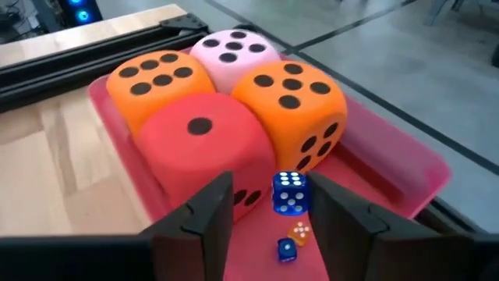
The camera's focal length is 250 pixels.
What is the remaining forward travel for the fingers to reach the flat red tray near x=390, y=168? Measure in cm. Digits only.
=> 10.2
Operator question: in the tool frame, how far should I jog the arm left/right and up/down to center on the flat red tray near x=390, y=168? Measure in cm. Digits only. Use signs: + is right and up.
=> (11.3, -4.7)
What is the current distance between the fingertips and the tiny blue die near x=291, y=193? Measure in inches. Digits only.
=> 0.4
